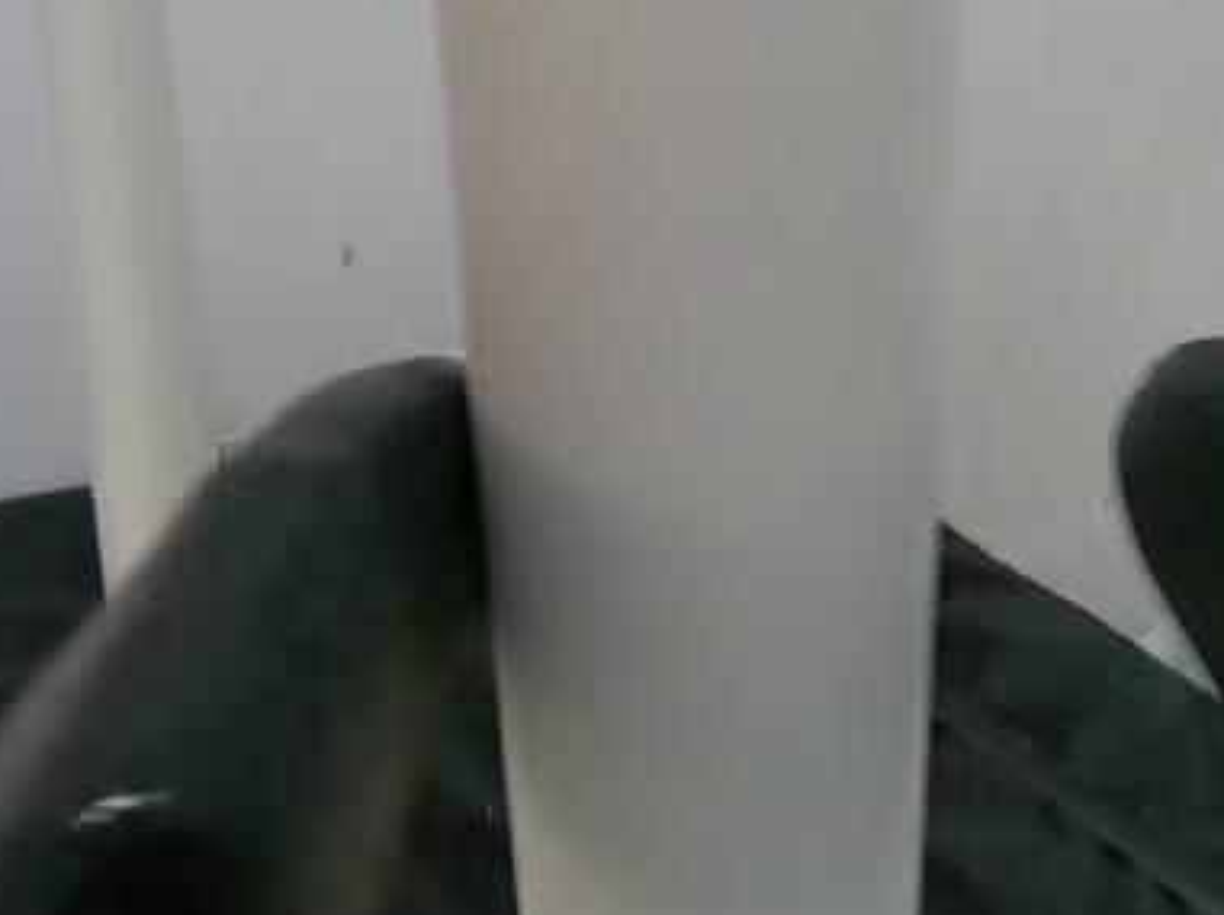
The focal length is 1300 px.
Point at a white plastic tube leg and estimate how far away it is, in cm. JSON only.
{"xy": [682, 216], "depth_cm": 7.6}
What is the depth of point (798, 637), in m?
0.084
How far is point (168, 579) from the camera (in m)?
0.066
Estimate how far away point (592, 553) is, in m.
0.084
